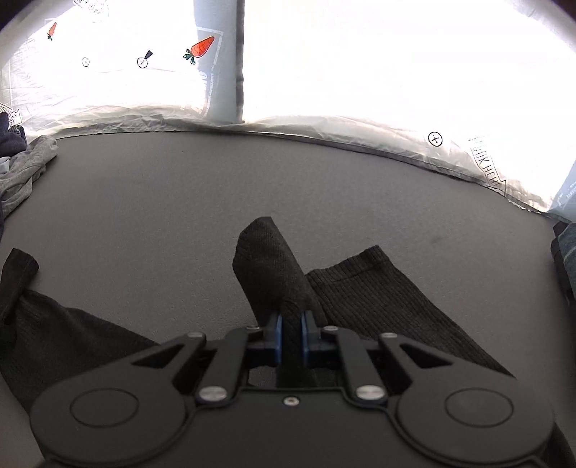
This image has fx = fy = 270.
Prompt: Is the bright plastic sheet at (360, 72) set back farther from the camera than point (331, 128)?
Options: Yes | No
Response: No

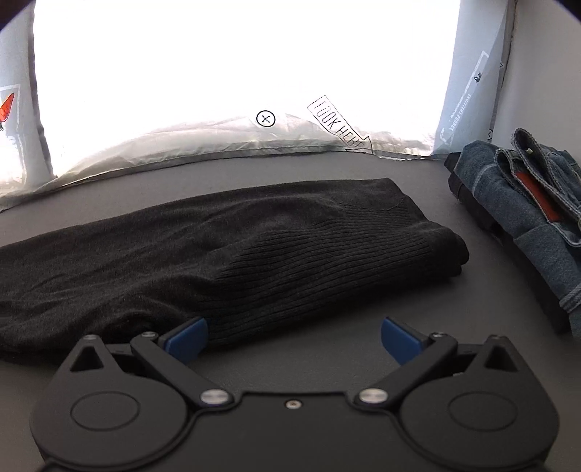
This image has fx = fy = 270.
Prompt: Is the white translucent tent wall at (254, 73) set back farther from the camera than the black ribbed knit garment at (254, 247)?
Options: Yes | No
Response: Yes

